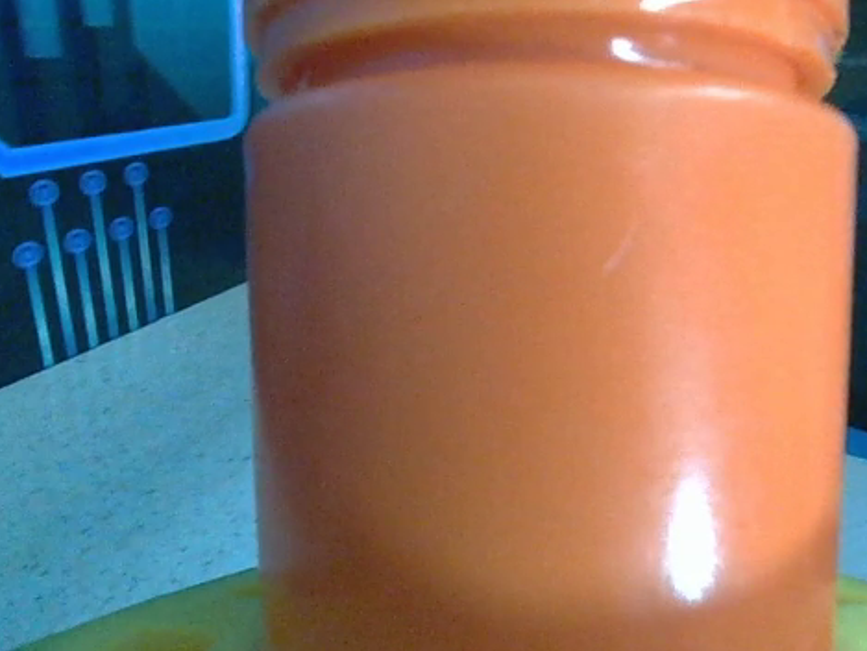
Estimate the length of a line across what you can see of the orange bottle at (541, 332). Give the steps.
Real span ≈ 4.8 cm
Edge pixels: (254, 332), (847, 332)
Apparent span = 847 − 254 = 593 px
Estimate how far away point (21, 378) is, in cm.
49.5
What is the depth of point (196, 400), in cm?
50.4
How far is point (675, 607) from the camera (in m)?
0.05
